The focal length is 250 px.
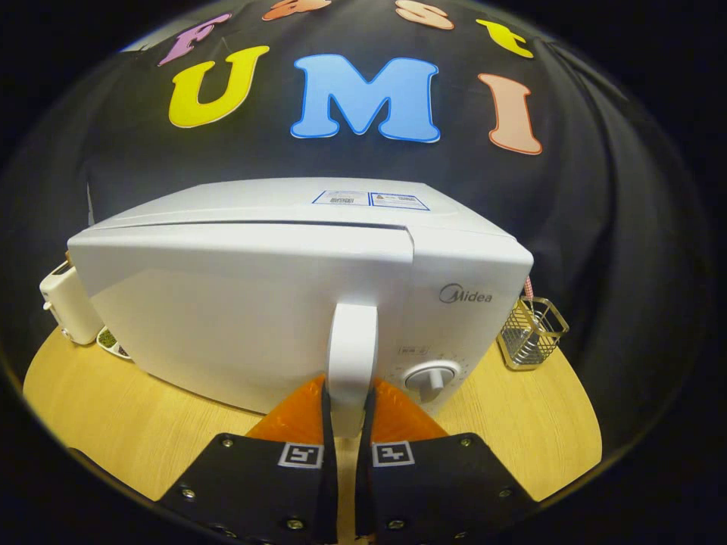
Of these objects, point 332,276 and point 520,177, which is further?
point 520,177

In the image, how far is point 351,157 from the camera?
48.4 cm

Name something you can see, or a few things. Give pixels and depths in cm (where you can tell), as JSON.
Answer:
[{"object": "round control knob", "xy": [431, 377], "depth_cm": 14.3}, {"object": "dish", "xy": [113, 342]}, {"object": "wooden worktop", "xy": [138, 424]}, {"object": "wire holder", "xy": [530, 331]}, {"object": "vertical door handle", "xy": [351, 341], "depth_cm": 10.4}, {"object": "microwave", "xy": [282, 303], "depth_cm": 11.8}]

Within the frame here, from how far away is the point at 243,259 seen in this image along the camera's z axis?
0.106 meters

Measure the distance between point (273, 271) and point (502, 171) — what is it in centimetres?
58.5

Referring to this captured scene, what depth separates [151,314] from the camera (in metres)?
0.133

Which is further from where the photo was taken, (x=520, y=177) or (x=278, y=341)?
(x=520, y=177)

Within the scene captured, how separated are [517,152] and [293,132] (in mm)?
522

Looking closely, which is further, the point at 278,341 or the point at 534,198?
the point at 534,198

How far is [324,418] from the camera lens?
0.292ft

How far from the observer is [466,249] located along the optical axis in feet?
0.355

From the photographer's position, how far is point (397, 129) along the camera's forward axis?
17.61 inches

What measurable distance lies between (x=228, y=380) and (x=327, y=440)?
0.454 feet

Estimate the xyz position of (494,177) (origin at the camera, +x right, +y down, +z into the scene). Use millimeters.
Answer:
(307, -255, 479)

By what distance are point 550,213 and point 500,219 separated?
0.525ft

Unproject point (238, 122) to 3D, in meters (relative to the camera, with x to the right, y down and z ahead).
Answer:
(-0.285, -0.416, 0.428)

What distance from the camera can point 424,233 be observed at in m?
0.115

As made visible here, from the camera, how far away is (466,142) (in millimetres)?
449
